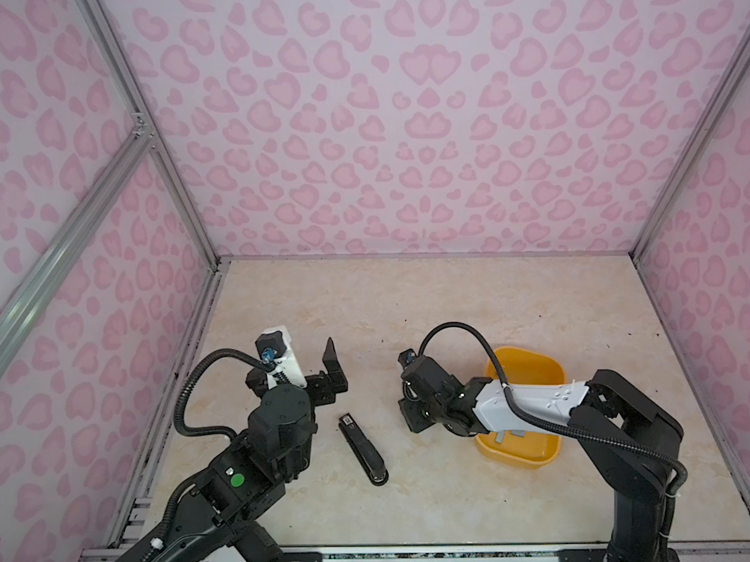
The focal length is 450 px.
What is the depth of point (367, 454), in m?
0.862
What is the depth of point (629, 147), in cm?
102.8
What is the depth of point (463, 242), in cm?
123.6
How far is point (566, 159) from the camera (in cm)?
105.0
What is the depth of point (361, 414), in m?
0.945
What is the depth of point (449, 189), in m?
1.105
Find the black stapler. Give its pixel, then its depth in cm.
(369, 457), 85.8 cm
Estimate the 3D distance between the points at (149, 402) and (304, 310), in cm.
39.7
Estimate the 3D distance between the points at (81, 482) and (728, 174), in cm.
139.6
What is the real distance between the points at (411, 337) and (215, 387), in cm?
45.5
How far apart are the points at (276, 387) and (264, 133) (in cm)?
66.8
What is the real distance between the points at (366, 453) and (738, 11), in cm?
107.5
